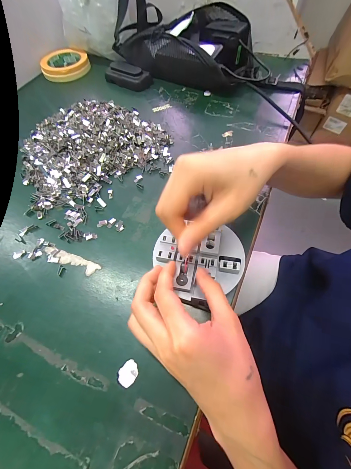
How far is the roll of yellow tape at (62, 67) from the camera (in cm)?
52.7
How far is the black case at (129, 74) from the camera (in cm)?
46.3
